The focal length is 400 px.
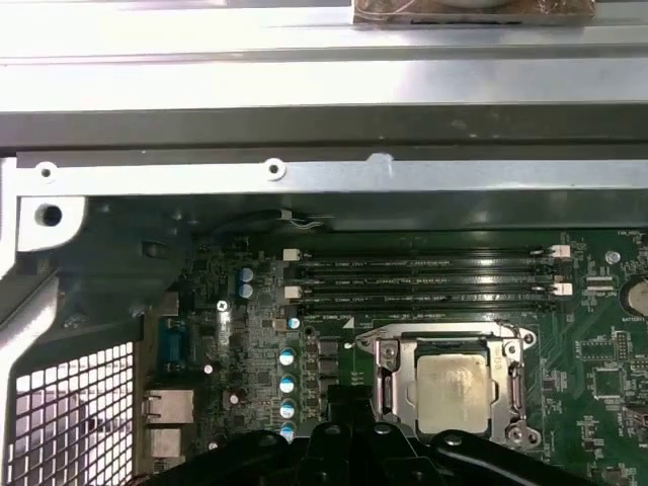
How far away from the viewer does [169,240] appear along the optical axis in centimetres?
16.7

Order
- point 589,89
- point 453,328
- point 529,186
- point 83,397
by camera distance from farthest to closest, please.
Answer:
point 589,89 > point 453,328 > point 83,397 > point 529,186

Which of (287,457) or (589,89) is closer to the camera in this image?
(287,457)

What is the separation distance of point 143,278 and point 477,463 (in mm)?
129

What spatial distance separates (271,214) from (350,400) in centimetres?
9.0

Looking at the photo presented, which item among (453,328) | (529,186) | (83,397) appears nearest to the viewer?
(529,186)

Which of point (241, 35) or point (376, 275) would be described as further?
point (241, 35)

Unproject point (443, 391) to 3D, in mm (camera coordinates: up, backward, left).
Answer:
(-79, -220, -67)

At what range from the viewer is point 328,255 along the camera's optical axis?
0.232 metres

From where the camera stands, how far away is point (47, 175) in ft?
0.290

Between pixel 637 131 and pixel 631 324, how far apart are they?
19.6 cm

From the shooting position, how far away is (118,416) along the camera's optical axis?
0.180 meters

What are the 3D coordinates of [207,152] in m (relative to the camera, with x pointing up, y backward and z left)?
(0.021, -0.087, 0.025)

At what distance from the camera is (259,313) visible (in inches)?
9.12

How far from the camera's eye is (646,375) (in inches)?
8.98

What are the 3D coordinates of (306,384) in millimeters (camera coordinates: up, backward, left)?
(-78, -228, 9)

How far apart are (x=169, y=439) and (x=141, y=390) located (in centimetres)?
2.9

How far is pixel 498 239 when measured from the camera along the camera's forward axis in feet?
0.762

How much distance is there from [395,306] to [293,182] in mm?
159

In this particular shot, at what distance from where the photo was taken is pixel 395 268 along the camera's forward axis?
23.2 cm

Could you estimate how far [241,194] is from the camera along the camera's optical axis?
9.0 centimetres

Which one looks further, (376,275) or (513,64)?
(513,64)

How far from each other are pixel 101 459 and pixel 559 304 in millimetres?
245
